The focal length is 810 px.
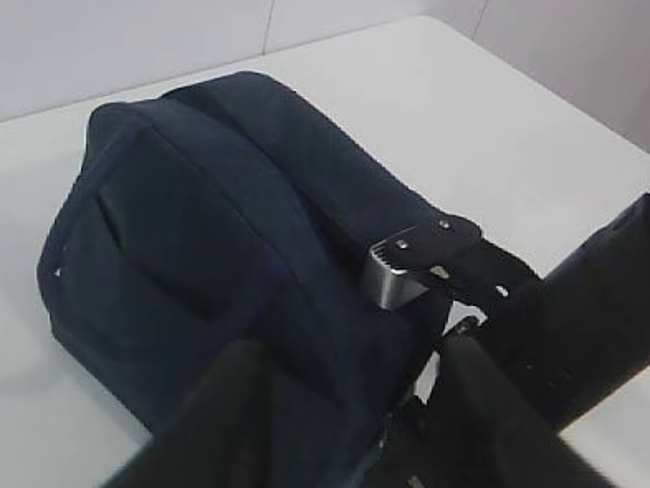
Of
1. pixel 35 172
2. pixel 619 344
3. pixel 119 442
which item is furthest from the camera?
pixel 35 172

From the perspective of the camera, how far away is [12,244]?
58.1 centimetres

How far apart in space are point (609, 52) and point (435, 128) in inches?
26.45

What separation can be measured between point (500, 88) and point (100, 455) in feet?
2.011

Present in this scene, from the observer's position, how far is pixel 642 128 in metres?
1.601

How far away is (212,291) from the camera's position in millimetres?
408

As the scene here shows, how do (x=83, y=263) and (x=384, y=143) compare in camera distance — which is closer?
(x=83, y=263)

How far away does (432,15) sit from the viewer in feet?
3.139

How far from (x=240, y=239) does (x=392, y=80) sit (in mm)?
522

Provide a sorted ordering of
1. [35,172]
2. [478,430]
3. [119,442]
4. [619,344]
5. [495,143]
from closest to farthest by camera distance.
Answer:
[478,430] < [619,344] < [119,442] < [35,172] < [495,143]

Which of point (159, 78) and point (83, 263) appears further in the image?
point (159, 78)

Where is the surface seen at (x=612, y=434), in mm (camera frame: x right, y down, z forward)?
(202, 132, 582)

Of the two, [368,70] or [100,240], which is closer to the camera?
[100,240]

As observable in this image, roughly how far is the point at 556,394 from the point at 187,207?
19.6 cm

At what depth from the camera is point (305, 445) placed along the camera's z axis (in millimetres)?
420

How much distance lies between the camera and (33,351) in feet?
1.715

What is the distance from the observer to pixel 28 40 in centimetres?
62.5

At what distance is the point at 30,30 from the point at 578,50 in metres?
0.912

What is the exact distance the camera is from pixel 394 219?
41.9cm

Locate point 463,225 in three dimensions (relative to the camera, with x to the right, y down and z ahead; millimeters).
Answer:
(73, -10, 429)

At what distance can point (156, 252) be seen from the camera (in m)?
0.421

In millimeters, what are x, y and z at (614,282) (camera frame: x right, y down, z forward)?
(128, 17, 362)

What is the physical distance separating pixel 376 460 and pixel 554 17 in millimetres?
886
